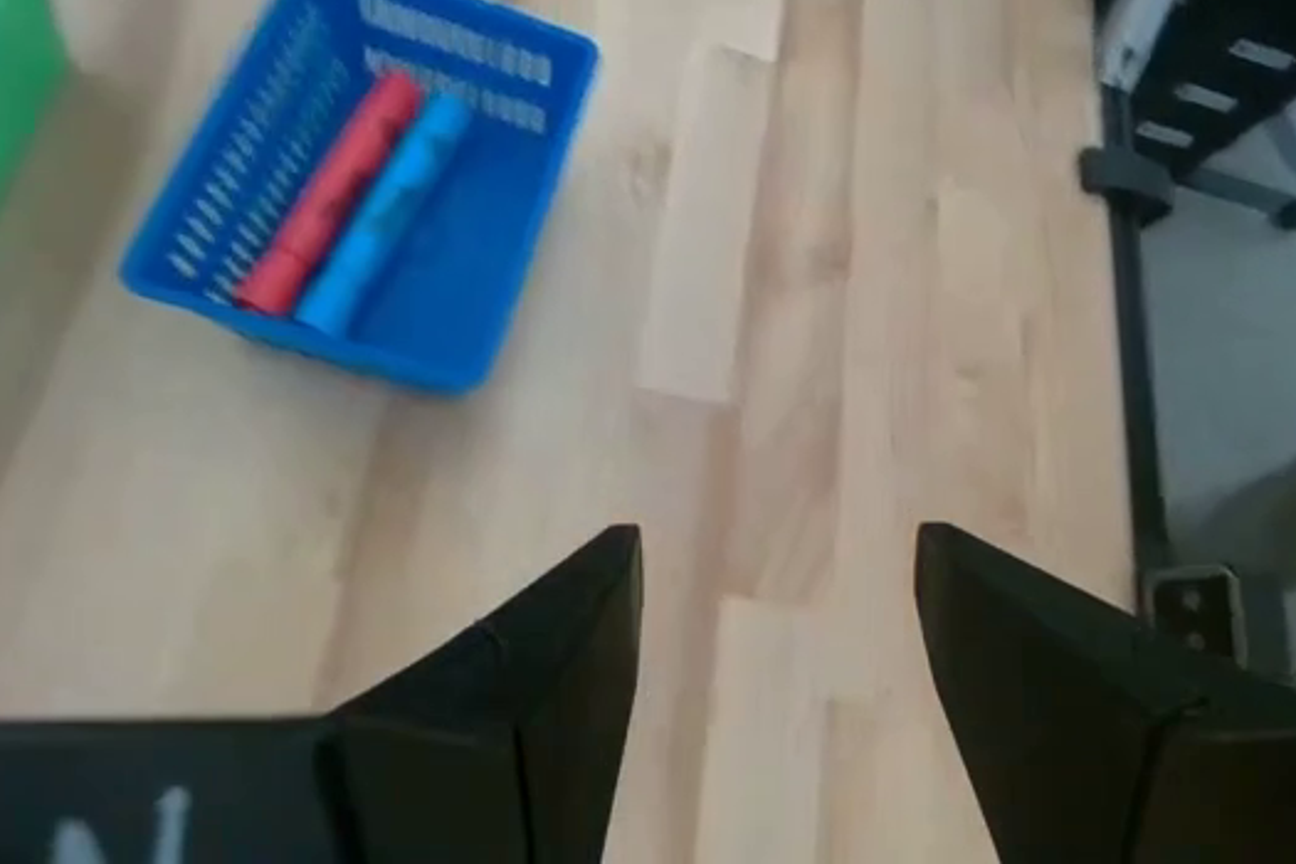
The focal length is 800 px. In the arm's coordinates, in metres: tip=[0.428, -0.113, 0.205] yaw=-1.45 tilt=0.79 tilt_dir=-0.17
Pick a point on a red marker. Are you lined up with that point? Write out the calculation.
Red marker: pixel (391, 107)
Going straight down, the gripper lands at: (591, 692)
Gap right in the image ≈ -0.098 m
Gap up in the image ≈ 0.222 m
Image right, in the arm's axes = (cos(yaw), sin(yaw)) = (cos(-1.45), sin(-1.45)) = (0.121, -0.993)
Image up, in the arm's axes = (-sin(yaw), cos(yaw)) = (0.993, 0.121)
Move = gap right × image right + gap up × image up = -0.098 × (0.121, -0.993) + 0.222 × (0.993, 0.121) = (0.209, 0.124) m
New position = tip + move = (0.428, -0.113) + (0.209, 0.124) = (0.637, 0.011) m
Length of the move = √(0.209² + 0.124²) = 0.243 m
Lined up (within 0.02 m)? 0.243 ≥ 0.02, so no
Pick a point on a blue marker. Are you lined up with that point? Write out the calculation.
Blue marker: pixel (423, 156)
Going straight down, the gripper lands at: (591, 692)
Gap right in the image ≈ -0.082 m
Gap up in the image ≈ 0.201 m
Image right, in the arm's axes = (cos(yaw), sin(yaw)) = (cos(-1.45), sin(-1.45)) = (0.121, -0.993)
Image up, in the arm's axes = (-sin(yaw), cos(yaw)) = (0.993, 0.121)
Move = gap right × image right + gap up × image up = -0.082 × (0.121, -0.993) + 0.201 × (0.993, 0.121) = (0.190, 0.106) m
New position = tip + move = (0.428, -0.113) + (0.190, 0.106) = (0.618, -0.007) m
Length of the move = √(0.190² + 0.106²) = 0.218 m
Lined up (within 0.02 m)? 0.218 ≥ 0.02, so no
